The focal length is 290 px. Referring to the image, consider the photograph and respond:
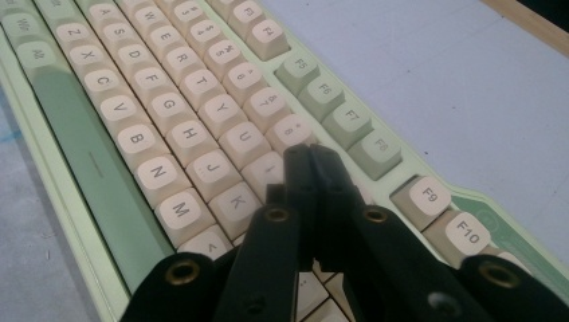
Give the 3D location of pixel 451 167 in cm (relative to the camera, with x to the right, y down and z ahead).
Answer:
(10.2, 0.4, 17.7)

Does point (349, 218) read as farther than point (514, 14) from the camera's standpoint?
No

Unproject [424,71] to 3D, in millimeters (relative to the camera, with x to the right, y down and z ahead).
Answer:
(106, -67, 219)

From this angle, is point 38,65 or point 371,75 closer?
point 38,65

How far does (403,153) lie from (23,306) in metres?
0.17

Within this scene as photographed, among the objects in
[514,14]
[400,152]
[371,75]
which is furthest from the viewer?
[514,14]

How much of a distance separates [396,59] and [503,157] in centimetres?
10.0

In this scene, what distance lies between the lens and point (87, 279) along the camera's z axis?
102 mm

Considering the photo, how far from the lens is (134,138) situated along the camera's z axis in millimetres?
121

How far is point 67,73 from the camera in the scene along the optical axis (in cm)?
13.7

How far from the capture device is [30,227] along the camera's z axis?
0.411 ft

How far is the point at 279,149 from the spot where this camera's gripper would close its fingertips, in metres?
0.02

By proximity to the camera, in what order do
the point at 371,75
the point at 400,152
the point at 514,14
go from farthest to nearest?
1. the point at 514,14
2. the point at 371,75
3. the point at 400,152

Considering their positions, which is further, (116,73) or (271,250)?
(116,73)

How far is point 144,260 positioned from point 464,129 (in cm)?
20.2

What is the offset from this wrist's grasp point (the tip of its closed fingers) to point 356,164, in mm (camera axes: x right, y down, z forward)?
(24, -5, 19)

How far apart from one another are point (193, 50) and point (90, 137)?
0.07 meters

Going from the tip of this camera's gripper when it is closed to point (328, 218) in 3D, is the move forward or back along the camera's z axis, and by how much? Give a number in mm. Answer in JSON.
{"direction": "back", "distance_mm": 35}

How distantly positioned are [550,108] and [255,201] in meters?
0.24

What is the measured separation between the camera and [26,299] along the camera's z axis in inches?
4.42

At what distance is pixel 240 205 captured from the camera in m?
0.11

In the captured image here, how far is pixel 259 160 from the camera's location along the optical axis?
0.12 meters

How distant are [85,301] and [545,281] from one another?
0.561 feet

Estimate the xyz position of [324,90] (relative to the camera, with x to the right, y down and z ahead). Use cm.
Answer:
(1.9, -3.4, 13.9)

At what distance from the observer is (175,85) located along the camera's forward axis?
145 millimetres

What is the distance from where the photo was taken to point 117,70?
143 millimetres

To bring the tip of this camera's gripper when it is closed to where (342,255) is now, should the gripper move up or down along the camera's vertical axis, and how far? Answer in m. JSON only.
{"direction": "down", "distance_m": 0.019}
